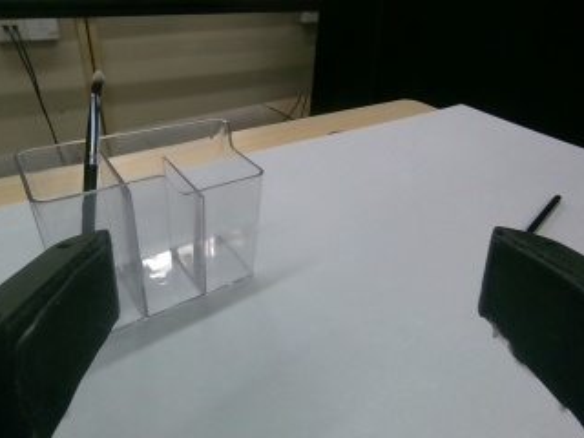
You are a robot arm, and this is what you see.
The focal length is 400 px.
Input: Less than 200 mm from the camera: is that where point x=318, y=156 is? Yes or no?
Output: no
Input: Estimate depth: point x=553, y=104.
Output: 1023 mm
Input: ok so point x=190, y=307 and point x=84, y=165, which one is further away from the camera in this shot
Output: point x=190, y=307
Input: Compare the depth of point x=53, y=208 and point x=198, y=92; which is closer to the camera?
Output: point x=53, y=208
